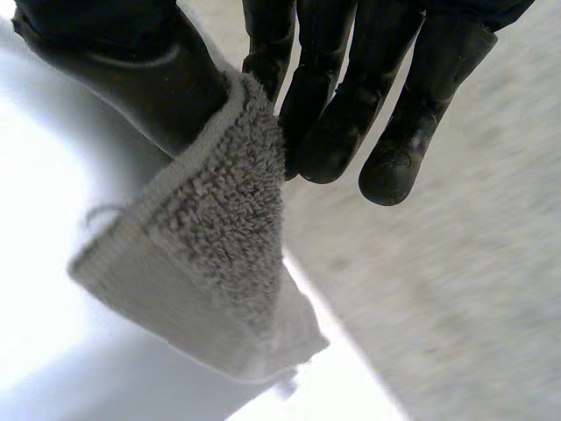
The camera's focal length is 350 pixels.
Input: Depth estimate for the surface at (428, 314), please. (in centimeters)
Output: Approximately 56.1 cm
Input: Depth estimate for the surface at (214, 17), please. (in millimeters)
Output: Approximately 793 mm
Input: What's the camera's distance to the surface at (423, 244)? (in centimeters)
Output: Approximately 57.0 cm
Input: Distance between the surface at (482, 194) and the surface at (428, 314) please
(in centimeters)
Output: Approximately 21.1 cm
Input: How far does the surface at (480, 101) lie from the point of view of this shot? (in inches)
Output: Approximately 21.4 in
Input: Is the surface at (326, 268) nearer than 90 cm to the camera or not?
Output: Yep
